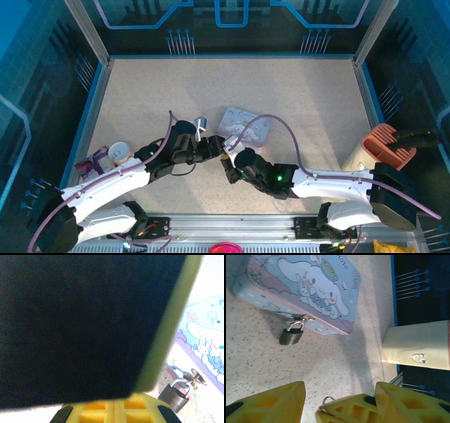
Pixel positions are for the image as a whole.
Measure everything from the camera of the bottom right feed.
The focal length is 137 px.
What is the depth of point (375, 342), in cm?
47.7
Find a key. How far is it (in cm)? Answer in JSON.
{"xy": [327, 399], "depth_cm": 29.3}
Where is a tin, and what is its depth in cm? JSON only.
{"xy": [268, 279], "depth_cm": 13.7}
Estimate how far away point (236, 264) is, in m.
0.179
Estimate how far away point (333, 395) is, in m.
0.309
